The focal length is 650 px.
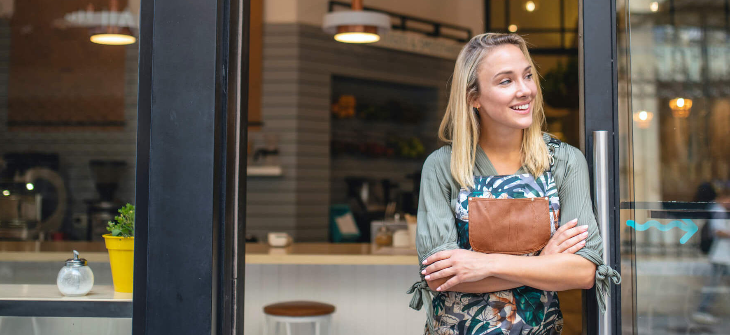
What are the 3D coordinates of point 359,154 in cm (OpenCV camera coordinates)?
(-6, -14, 710)

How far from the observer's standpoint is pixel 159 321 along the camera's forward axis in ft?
5.97

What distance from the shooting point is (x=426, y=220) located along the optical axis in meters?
1.64

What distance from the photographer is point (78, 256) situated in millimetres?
2116

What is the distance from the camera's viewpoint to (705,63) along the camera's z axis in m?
1.97

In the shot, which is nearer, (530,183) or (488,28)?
(530,183)

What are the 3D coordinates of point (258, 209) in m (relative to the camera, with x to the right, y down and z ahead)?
(-1.06, 0.42, 6.55)

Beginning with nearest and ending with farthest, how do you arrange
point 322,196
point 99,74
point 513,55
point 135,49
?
point 513,55 < point 135,49 < point 99,74 < point 322,196

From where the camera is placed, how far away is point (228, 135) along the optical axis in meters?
1.91

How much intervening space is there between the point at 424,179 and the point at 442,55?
6.05 m

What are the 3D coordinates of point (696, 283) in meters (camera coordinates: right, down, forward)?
(1.01, 0.35, 1.93)

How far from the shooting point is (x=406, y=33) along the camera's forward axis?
23.9 ft

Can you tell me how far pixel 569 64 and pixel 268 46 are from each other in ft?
10.8

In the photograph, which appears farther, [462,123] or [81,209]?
[81,209]

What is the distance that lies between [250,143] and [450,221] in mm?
5165

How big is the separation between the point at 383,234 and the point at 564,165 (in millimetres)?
2549

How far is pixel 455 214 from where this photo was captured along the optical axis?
1.68m

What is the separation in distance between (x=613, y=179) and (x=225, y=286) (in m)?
1.13

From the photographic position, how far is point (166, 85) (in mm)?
1850

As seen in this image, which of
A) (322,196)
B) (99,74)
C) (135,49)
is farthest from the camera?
(322,196)

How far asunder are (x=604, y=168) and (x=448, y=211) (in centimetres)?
45

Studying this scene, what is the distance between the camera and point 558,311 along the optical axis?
1685 millimetres

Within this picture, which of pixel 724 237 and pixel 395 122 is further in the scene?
pixel 395 122
